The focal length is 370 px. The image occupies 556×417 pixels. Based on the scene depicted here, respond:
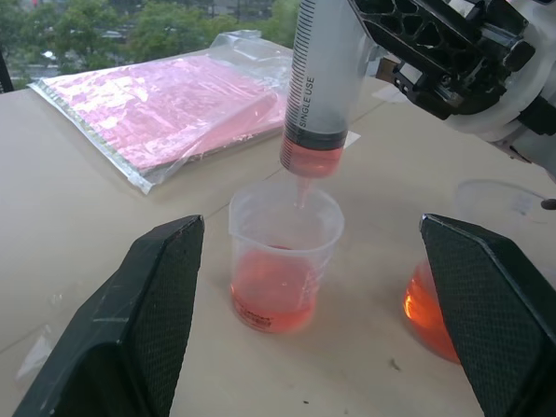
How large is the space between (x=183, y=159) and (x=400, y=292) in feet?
0.83

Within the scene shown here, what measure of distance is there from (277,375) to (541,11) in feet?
0.78

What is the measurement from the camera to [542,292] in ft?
0.21

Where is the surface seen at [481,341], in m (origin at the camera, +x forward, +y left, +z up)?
(0.073, -0.041, -0.027)

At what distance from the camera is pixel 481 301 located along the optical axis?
73mm

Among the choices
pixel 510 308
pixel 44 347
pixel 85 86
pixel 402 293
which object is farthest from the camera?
pixel 85 86

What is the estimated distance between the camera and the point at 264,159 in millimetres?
432

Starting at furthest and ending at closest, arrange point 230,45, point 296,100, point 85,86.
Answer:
point 230,45, point 85,86, point 296,100

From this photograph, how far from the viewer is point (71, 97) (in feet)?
1.54

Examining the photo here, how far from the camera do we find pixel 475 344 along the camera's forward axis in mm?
75

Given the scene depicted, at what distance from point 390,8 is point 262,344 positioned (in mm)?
208

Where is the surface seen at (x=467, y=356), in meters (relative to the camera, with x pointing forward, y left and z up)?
(0.078, -0.041, -0.032)

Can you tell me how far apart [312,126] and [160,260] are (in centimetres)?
13.8

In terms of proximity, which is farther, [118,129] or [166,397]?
[118,129]

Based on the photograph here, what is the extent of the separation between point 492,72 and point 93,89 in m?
0.49

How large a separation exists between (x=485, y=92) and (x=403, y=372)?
180 millimetres

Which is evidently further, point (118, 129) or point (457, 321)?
point (118, 129)

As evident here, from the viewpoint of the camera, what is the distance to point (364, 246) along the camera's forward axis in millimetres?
334

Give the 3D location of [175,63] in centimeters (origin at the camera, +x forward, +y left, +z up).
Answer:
(58.6, 16.4, 23.2)

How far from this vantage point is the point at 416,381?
9.42 inches

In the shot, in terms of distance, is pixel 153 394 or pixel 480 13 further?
pixel 480 13

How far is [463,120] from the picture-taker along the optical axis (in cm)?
19.1

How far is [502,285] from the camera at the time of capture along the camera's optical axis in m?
0.07
